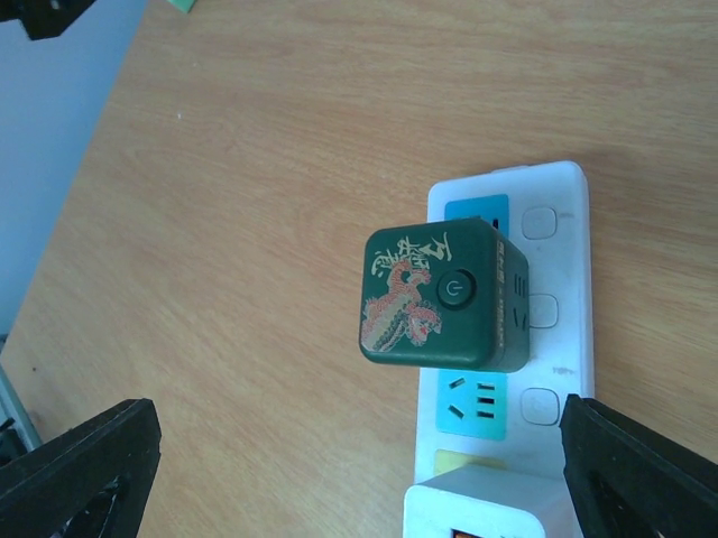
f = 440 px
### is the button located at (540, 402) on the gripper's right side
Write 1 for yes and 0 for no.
1

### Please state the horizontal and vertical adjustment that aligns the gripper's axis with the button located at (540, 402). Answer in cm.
right 7.9, down 6.5

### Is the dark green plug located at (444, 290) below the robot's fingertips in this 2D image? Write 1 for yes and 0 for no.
0

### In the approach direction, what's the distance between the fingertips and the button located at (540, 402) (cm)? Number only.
7.5

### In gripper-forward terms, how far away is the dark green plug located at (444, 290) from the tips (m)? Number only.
0.071

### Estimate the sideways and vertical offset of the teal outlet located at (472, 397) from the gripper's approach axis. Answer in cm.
right 5.4, down 7.4

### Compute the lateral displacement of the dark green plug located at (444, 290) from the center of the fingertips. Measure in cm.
right 3.1

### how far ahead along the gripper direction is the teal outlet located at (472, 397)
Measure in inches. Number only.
3.5

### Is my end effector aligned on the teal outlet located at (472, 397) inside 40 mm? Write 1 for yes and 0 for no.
0

